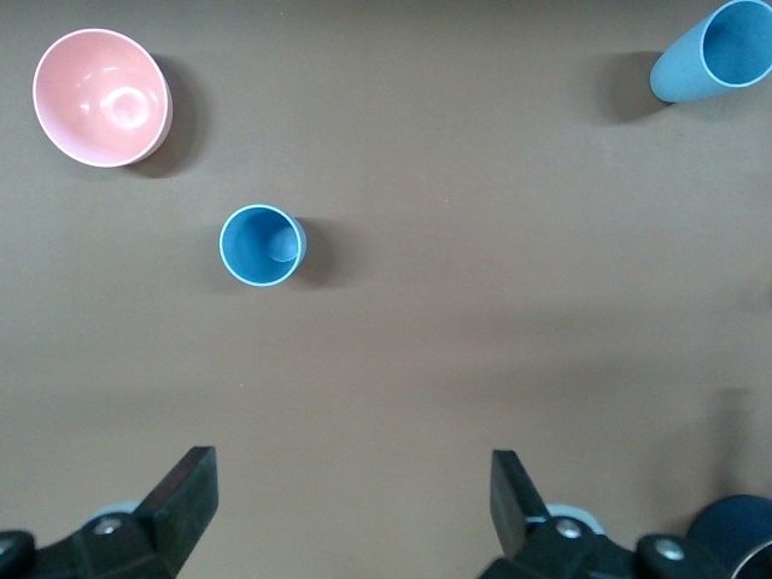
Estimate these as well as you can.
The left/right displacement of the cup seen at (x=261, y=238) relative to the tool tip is 13 cm to the left.
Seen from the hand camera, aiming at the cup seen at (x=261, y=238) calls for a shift up.
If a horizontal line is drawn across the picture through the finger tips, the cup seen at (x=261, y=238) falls above it.
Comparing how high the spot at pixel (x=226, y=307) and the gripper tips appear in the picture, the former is higher.
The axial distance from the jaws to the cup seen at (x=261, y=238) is 39 cm.
